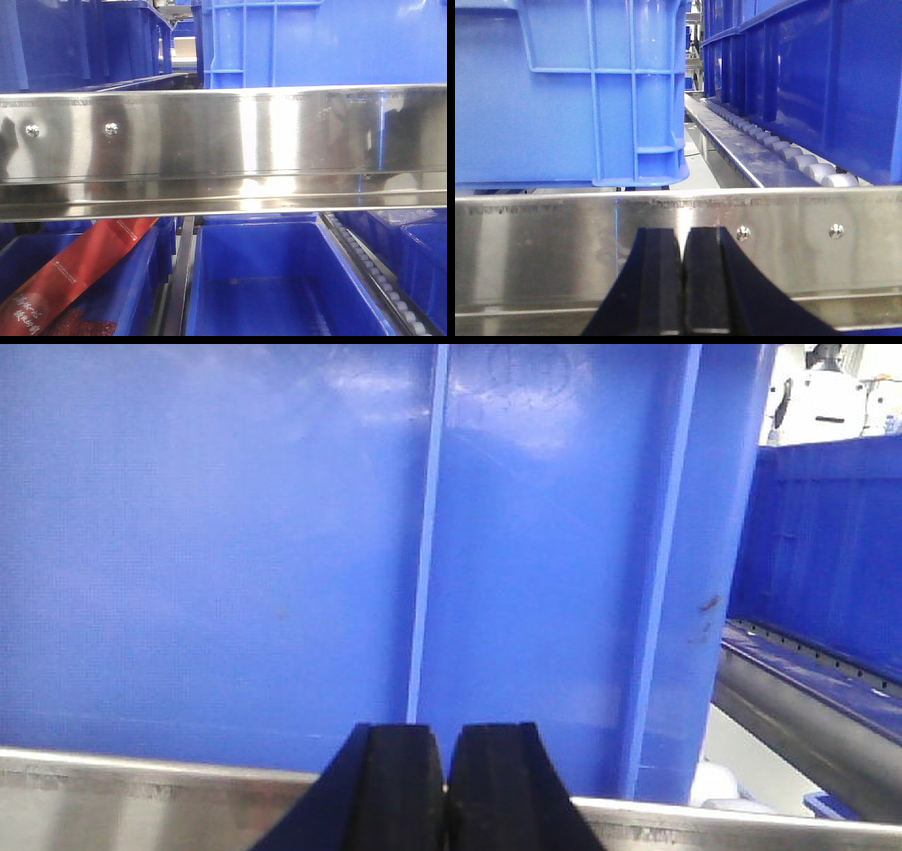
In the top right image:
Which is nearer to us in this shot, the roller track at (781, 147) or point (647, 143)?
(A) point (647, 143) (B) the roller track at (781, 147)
A
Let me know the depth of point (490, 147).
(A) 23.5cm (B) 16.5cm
A
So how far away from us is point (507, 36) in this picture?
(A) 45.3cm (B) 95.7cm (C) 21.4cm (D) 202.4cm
C
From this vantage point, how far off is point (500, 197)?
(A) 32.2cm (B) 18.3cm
B
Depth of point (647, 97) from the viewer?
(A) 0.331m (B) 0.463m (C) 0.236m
C
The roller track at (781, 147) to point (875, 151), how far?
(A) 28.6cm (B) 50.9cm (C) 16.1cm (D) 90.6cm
C
